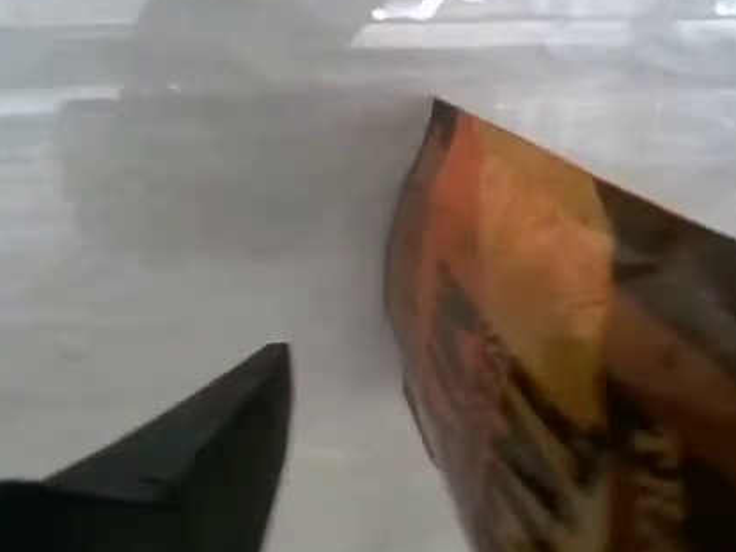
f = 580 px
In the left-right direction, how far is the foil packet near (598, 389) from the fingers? 1.3 cm right
